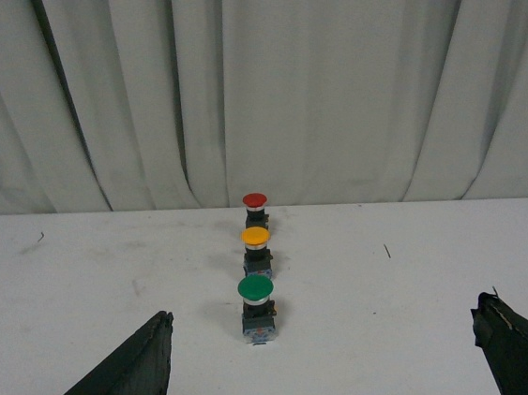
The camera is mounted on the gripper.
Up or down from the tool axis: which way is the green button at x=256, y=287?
down

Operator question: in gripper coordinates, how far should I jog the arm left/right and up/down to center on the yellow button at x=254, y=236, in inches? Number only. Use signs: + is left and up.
1.6, -7.1

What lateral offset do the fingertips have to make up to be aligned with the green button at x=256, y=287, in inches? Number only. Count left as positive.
1.3

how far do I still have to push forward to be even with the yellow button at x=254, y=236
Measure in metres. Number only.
0.337

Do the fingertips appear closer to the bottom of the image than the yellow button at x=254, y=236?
yes

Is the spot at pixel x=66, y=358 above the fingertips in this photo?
no

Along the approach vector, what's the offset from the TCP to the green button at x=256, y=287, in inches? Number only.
9.2

